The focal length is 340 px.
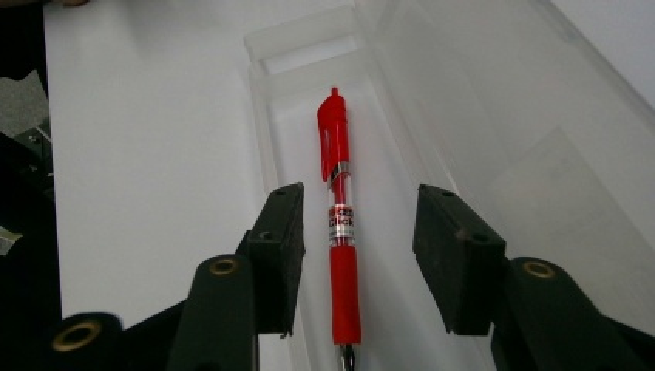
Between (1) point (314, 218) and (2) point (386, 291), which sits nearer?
(2) point (386, 291)

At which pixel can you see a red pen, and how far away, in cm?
(340, 224), 14.9 cm

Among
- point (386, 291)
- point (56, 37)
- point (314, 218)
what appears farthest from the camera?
point (56, 37)

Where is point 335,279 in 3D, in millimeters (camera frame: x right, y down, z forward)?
(4, 39, 140)

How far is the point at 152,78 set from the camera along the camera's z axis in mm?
238

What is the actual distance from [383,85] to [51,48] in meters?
0.28

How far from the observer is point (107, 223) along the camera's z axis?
18.6 centimetres

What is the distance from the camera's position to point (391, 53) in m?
0.21

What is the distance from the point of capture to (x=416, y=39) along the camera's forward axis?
0.21 m

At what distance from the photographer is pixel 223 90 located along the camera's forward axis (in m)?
0.22

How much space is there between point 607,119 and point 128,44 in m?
0.32

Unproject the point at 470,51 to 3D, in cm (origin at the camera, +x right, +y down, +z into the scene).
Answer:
(8.6, -8.0, 20.1)

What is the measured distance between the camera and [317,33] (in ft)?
0.76

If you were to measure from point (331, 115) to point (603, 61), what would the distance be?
15.2 centimetres

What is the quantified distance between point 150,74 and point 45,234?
19.2 cm

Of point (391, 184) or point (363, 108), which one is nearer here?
point (391, 184)

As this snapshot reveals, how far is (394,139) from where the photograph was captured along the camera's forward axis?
0.18 m

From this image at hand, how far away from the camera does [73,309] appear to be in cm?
16.4
